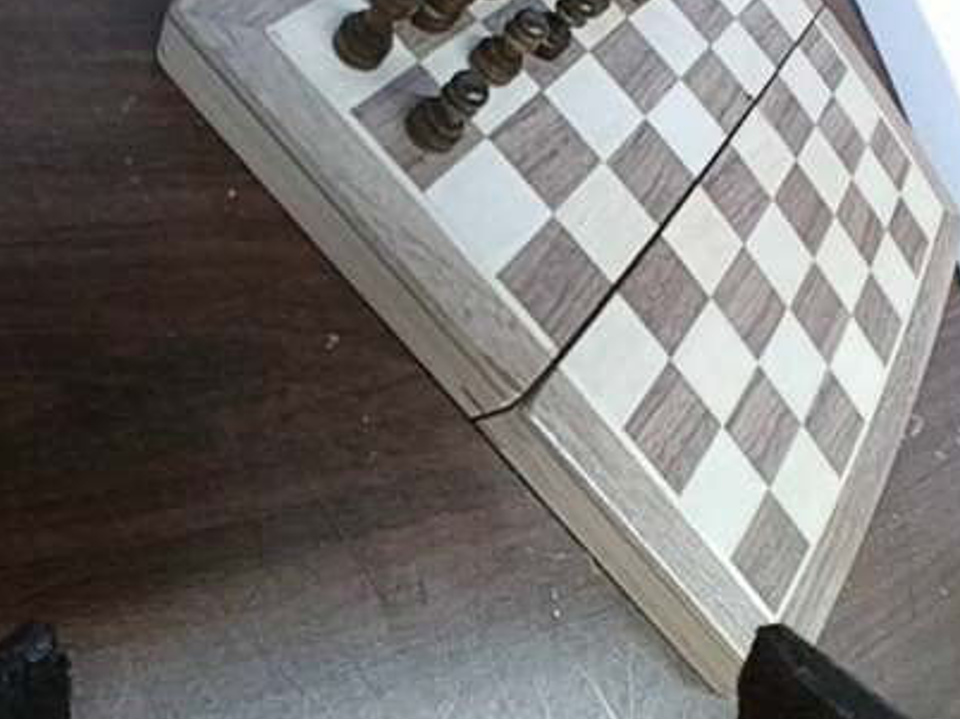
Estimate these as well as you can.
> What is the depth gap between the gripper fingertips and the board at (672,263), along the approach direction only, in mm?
165 mm.
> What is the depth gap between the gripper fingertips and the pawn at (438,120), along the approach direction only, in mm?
148 mm.
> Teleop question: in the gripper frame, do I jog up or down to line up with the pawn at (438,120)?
Up.
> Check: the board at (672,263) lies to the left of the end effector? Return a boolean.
False
